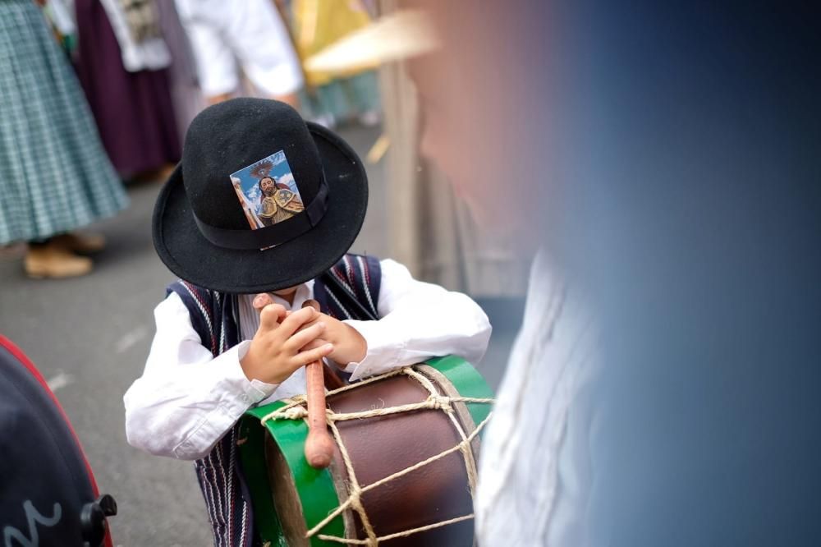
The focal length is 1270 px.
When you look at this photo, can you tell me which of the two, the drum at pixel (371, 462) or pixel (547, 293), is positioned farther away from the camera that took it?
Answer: drum at pixel (371, 462)
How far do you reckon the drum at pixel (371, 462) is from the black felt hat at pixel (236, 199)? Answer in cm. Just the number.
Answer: 40
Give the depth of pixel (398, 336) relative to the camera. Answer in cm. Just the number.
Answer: 174
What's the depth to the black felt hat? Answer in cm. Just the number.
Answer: 170
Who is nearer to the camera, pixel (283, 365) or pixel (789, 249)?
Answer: pixel (789, 249)
